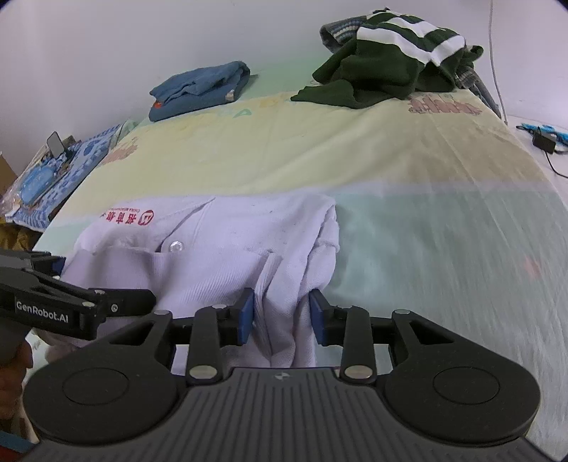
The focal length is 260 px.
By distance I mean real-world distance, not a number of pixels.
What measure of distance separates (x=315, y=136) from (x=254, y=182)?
10.8 cm

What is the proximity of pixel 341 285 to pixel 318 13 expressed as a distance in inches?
25.98

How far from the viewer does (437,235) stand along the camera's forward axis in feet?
0.597

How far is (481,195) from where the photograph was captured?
7.71 inches

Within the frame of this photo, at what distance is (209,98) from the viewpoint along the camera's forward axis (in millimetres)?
495

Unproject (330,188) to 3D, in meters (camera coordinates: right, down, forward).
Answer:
(0.044, -0.038, 0.244)

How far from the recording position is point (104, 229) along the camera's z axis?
23.0 cm

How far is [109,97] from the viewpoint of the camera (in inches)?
28.40

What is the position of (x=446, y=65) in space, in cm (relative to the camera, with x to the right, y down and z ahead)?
(29.7, -30.0, 34.4)

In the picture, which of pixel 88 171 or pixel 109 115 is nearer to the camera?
pixel 88 171

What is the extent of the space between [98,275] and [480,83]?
694 mm

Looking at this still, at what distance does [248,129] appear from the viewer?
383 millimetres

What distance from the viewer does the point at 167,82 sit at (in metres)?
0.545

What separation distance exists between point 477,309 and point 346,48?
448 millimetres

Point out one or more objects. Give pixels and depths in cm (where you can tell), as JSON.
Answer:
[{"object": "blue patterned packet", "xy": [60, 171], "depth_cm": 60.6}, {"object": "folded blue garment", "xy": [202, 89], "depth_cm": 48.7}, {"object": "bed", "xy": [408, 171], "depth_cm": 23.8}, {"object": "white polo shirt", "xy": [213, 256], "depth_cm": 15.2}, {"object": "white wall", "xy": [107, 43], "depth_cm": 55.5}, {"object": "cable", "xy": [545, 140]}]

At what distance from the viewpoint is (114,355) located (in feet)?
0.181

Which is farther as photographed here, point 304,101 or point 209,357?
point 304,101
